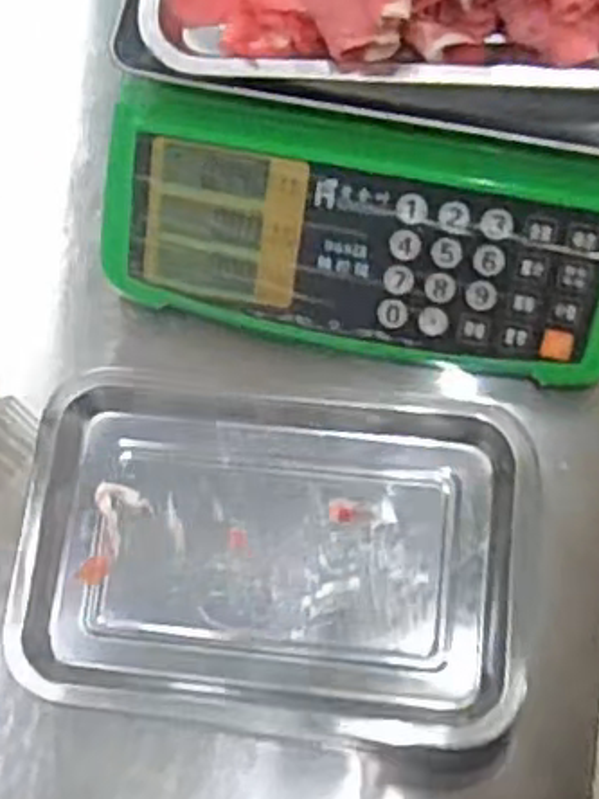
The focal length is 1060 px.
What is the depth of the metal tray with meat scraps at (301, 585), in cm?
66.1
